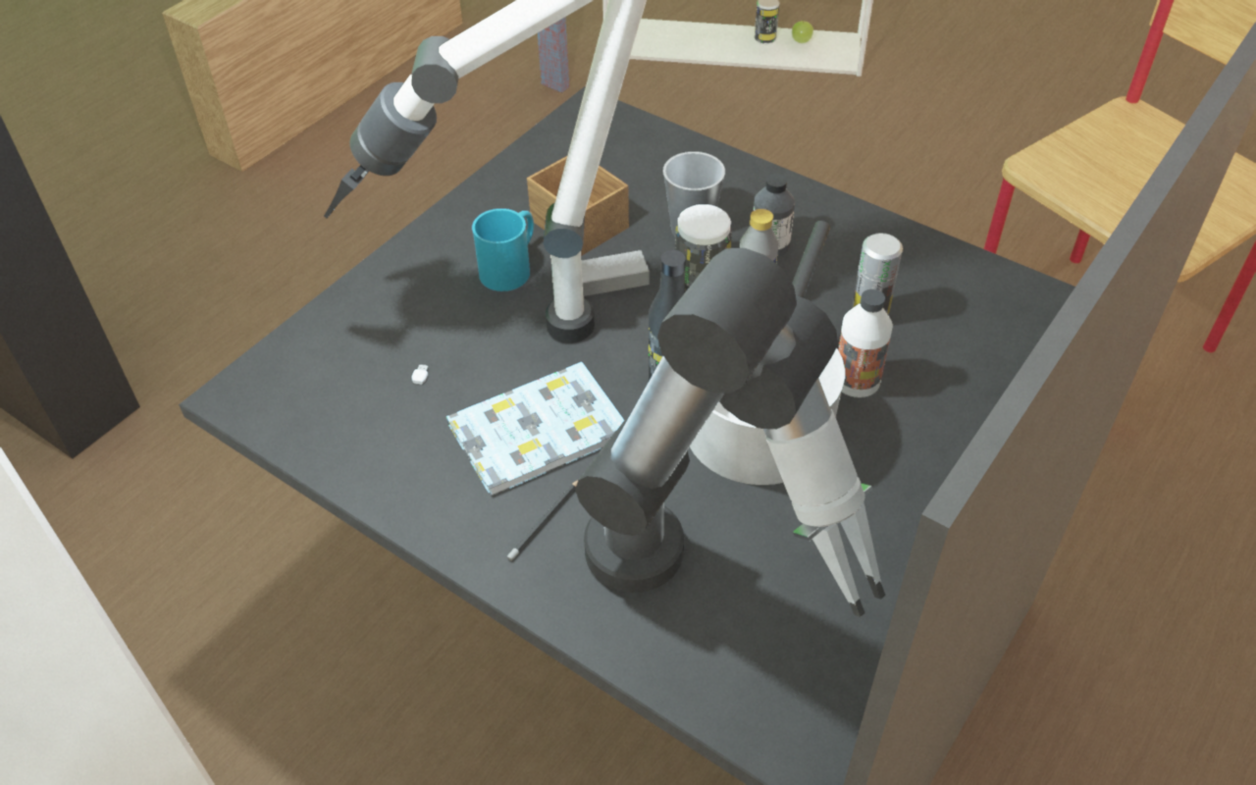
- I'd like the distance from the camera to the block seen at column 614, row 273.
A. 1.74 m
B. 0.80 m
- A.
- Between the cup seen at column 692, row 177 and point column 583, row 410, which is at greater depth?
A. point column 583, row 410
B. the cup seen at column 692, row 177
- B.
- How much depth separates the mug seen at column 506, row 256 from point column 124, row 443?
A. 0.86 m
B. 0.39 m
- A.
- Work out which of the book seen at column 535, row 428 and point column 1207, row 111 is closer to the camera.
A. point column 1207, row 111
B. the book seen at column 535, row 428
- A.
